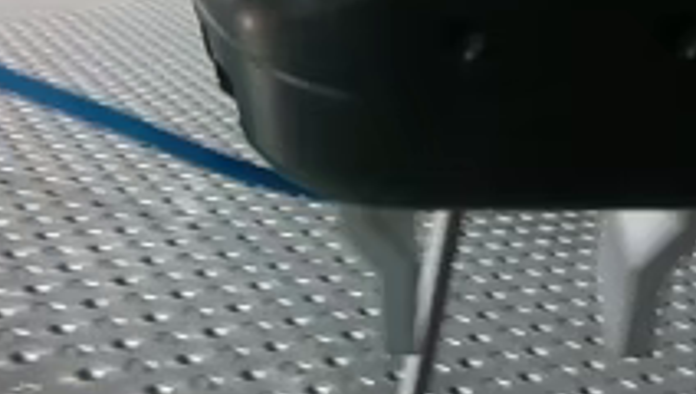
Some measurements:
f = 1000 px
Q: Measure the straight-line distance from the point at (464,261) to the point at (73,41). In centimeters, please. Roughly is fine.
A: Approx. 37 centimeters.
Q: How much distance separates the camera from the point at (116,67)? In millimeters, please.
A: Approx. 623 millimeters.
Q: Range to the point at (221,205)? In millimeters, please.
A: Approx. 426 millimeters.
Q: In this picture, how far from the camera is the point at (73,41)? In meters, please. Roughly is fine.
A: Approx. 0.67 meters.
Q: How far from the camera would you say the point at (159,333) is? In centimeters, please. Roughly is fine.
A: Approx. 31 centimeters.
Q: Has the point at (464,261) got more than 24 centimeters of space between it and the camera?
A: Yep.
